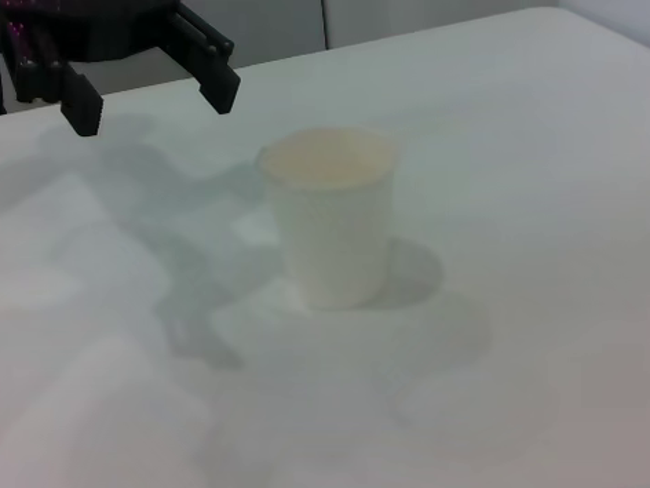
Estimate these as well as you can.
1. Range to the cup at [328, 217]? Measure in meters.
The cup at [328, 217] sits about 0.412 meters away.
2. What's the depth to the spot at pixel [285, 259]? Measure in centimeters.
45.7 centimeters from the camera.
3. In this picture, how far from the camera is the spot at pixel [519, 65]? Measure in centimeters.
Somewhere near 72.6 centimeters.
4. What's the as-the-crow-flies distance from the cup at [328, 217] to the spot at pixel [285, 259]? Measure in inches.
Around 2.2 inches.
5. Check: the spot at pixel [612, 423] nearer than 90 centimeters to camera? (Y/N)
Y.
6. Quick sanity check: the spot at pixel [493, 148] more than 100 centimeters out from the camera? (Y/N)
N.
